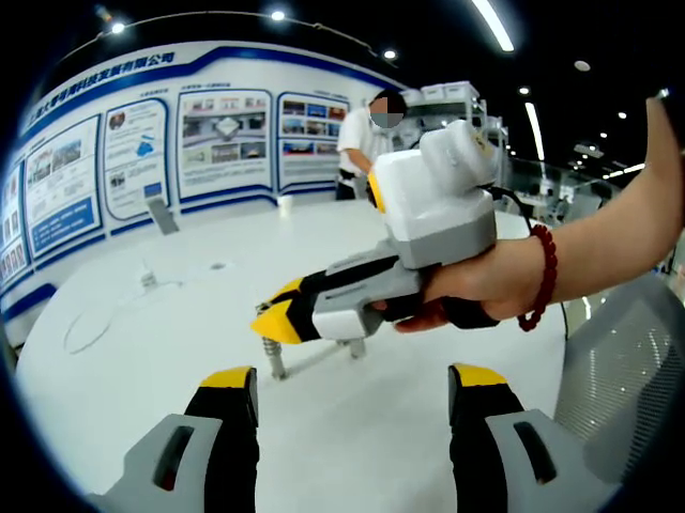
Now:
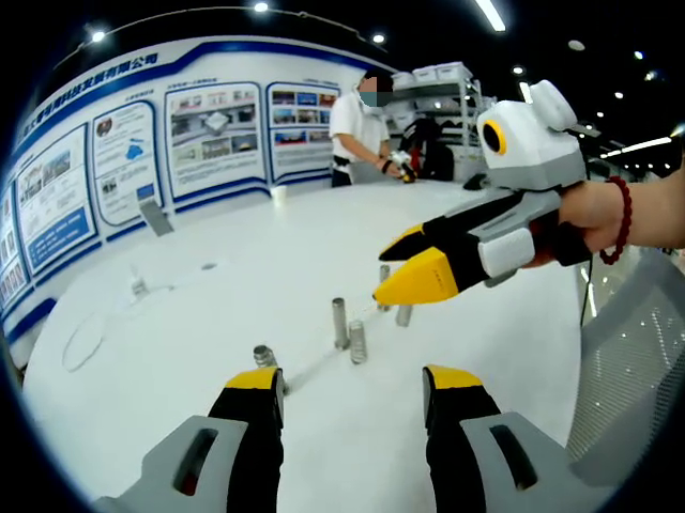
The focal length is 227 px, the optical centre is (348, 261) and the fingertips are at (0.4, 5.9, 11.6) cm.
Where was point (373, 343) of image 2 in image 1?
[370, 341]
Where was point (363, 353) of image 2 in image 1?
[361, 348]
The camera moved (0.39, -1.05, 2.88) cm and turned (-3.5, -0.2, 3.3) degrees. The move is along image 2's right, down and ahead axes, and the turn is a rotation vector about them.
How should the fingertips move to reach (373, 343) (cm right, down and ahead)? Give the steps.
Match in image 1: (370, 341)
Lens distortion: small
Without the rotation = (370, 341) rotated by (3.5, 0.2, -3.3) degrees = (374, 324)
Disparity in y = 324 - 343 = -19 px
Pixels from centre = 324 - 261 = 63 px
Depth = (focal length × move down - pixels from centre × move ahead) / disparity = (227 × (-1.05) - 63 × 2.88) / (-19) = (-238.35 - 181.44) / (-19) = -419.79 / (-19) = 22.1 cm
Right of the camera ≈ 2.5 cm
Down from the camera ≈ 8.4 cm
Offset = (right, down, depth) - fingertips = (2.5, 8.4, 22.1) - (0.4, 5.9, 11.6) = (2.1, 2.5, 10.5) cm
If I closed now, would that point be between the fingertips? no
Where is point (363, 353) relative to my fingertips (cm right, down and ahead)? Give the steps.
Match in image 1: (361, 348)
Lens distortion: small
Without the rotation = (361, 348) rotated by (3.5, 0.2, -3.3) degrees = (366, 332)
Disparity in y = 332 - 353 = -21 px
Pixels from centre = 332 - 261 = 71 px
Depth = (focal length × move down - pixels from centre × move ahead) / disparity = (227 × (-1.05) - 71 × 2.88) / (-21) = (-238.35 - 204.48) / (-21) = -442.83 / (-21) = 21.1 cm
Right of the camera ≈ 1.4 cm
Down from the camera ≈ 9.0 cm
Offset = (right, down, depth) - fingertips = (1.4, 9.0, 21.1) - (0.4, 5.9, 11.6) = (1.0, 3.1, 9.5) cm
If I closed now, would that point be between the fingertips? no
